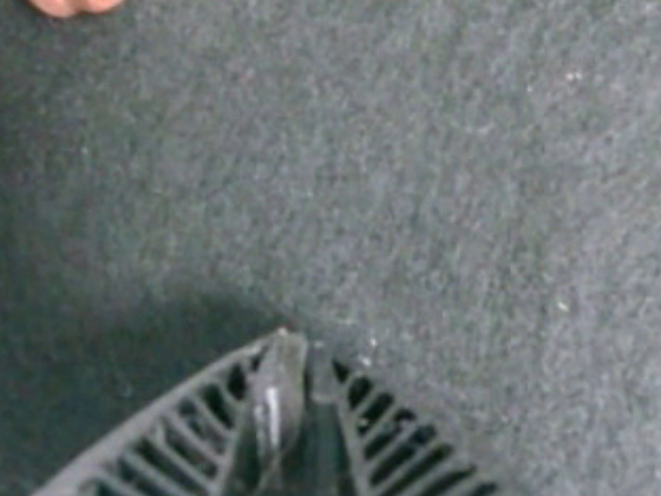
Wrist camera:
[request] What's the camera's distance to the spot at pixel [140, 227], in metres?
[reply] 0.153 metres
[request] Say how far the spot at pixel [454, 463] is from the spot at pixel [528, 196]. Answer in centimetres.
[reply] 5.1 centimetres
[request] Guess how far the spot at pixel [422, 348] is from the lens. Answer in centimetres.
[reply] 14.2 centimetres
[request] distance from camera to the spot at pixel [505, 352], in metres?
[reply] 0.139 metres
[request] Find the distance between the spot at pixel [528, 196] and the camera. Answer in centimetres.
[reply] 14.0 centimetres
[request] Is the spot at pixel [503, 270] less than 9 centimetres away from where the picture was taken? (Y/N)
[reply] N
